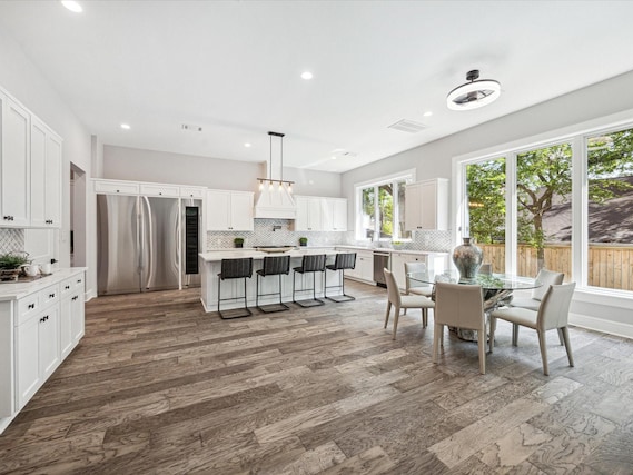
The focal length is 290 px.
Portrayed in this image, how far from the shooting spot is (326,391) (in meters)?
2.33

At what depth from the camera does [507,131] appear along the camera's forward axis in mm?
4548

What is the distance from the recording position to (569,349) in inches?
105

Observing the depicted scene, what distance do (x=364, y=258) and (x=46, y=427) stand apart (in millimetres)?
6068

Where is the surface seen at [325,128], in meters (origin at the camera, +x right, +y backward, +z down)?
(0.16, -5.14, -1.93)

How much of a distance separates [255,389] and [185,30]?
3225 millimetres

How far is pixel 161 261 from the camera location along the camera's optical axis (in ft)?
19.5

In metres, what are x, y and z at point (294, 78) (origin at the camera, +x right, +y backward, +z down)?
(-0.26, -3.47, -1.90)

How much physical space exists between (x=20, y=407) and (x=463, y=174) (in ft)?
20.6

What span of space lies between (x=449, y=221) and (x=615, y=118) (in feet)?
8.42

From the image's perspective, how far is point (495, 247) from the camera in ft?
16.1

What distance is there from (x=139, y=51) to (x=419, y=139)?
4.79 metres

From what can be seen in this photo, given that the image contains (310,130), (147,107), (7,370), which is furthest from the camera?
(310,130)

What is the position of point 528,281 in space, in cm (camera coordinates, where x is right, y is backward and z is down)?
(229, -311, 48)

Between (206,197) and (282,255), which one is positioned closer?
(282,255)

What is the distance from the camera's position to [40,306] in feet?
7.41

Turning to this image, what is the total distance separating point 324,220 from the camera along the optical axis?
27.2 ft

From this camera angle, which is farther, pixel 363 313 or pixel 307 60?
pixel 363 313

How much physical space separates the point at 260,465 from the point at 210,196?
5.94 m

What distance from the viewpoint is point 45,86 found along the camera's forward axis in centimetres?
349

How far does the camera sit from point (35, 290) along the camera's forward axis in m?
2.11

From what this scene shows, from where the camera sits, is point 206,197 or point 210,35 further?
point 206,197

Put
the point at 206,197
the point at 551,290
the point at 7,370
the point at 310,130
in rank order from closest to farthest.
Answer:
the point at 7,370 → the point at 551,290 → the point at 310,130 → the point at 206,197
